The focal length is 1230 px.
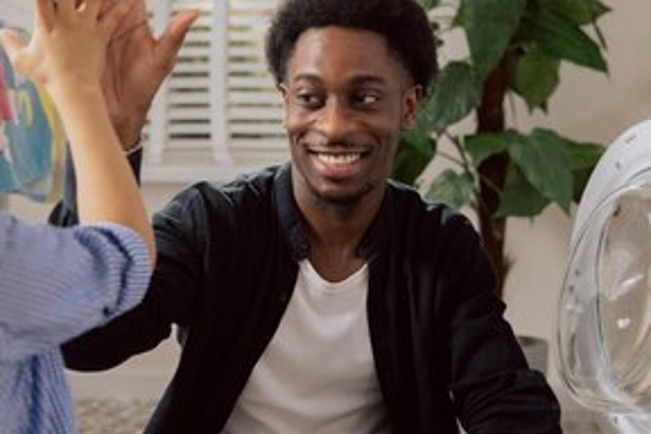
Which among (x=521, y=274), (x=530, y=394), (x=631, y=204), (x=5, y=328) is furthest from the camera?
(x=521, y=274)

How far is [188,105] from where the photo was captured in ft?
11.0

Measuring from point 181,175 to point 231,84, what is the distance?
273 millimetres

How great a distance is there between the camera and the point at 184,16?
3.46 ft

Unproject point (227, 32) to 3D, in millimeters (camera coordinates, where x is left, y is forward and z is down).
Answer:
(257, 3283, -484)

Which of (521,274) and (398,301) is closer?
(398,301)

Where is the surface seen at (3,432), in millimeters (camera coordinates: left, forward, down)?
(200, 780, 135)

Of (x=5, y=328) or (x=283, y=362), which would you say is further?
(x=283, y=362)

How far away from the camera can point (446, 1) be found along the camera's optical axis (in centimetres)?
310

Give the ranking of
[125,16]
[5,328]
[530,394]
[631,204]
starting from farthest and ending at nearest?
[631,204] → [530,394] → [125,16] → [5,328]

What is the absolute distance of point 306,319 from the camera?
4.71ft

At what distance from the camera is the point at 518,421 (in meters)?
1.30

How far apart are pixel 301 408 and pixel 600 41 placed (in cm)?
178

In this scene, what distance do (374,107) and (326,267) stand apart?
20cm

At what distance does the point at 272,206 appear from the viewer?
4.82 ft

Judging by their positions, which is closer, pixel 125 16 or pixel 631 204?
pixel 125 16

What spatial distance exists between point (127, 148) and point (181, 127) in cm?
224

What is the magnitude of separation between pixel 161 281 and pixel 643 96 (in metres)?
1.91

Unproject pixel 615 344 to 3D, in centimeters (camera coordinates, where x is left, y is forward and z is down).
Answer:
(-40, 166, 17)

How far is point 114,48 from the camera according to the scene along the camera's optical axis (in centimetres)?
107

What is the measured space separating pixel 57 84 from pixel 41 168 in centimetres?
140

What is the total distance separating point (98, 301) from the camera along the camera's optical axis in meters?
0.81

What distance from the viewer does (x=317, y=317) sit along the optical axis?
1438mm
